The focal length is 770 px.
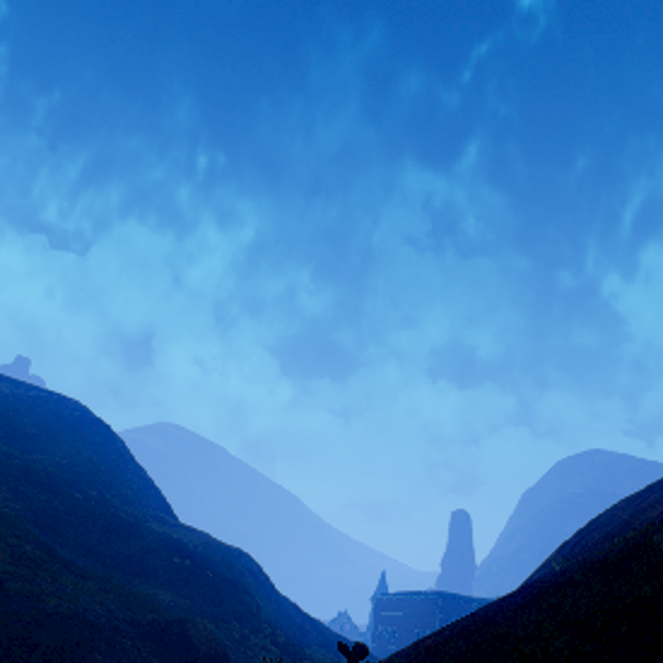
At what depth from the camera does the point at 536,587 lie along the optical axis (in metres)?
10.6

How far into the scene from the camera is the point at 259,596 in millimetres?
62304

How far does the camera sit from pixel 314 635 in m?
69.6

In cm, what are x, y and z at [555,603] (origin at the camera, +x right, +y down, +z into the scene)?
(253, 314, 926)

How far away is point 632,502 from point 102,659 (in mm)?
21854

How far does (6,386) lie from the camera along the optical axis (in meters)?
76.1

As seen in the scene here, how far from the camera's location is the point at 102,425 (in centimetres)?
7551

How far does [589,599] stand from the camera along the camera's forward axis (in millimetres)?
8854

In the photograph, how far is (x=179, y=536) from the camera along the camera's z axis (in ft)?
209

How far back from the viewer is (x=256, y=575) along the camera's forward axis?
66.6m

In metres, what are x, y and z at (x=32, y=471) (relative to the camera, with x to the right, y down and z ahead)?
(-23.69, 11.09, 58.52)

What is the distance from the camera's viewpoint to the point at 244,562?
66072 mm

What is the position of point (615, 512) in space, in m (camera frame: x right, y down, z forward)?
(11.03, 7.16, 32.02)
